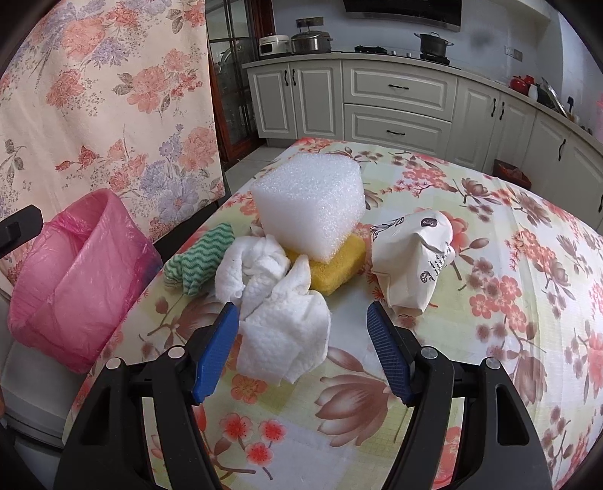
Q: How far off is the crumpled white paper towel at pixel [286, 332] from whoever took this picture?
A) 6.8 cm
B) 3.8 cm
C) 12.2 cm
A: C
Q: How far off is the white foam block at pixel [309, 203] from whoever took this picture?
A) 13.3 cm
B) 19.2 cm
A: A
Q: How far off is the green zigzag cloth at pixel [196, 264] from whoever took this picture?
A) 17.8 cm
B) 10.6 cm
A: A
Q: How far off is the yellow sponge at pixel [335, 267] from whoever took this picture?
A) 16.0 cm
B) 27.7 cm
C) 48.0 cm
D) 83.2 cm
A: A
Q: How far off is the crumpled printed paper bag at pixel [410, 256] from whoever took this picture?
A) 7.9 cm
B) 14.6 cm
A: B
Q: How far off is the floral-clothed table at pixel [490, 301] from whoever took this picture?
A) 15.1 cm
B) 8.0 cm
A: A
